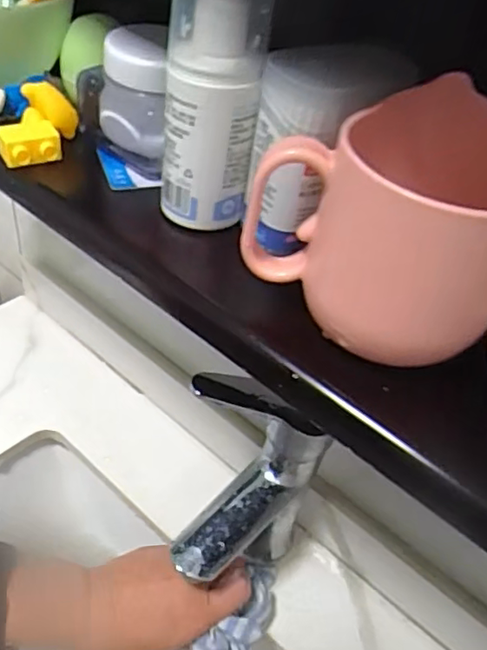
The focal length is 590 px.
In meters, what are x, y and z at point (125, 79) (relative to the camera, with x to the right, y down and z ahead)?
(-0.064, -0.129, 0.329)

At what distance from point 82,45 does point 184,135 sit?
0.141m

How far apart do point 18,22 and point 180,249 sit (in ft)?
0.543

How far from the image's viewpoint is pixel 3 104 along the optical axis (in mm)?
363

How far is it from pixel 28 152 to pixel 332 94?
176mm

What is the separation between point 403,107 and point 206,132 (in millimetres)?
85

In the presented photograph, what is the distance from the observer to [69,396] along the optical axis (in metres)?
0.576

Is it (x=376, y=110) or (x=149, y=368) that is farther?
(x=149, y=368)

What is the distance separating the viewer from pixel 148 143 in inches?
13.57

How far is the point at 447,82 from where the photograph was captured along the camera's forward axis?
254mm

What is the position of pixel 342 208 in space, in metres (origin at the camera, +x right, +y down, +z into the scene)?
(0.036, -0.042, 0.231)

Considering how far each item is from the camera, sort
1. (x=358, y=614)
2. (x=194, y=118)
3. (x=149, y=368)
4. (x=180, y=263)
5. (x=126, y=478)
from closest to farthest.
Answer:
(x=194, y=118) < (x=180, y=263) < (x=358, y=614) < (x=126, y=478) < (x=149, y=368)

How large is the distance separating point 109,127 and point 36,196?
0.060 m

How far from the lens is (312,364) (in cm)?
26.3

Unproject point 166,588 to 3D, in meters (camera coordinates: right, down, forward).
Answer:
(-0.053, 0.180, 0.378)

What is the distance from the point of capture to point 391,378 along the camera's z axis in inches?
10.11

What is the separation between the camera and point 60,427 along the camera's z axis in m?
0.547

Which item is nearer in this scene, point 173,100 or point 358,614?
point 173,100

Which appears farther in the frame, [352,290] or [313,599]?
[313,599]

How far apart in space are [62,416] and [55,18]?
0.337 metres

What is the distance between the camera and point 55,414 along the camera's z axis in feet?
1.826

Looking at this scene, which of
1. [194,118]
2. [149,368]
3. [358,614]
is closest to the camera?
[194,118]

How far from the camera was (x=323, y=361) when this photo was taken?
262mm
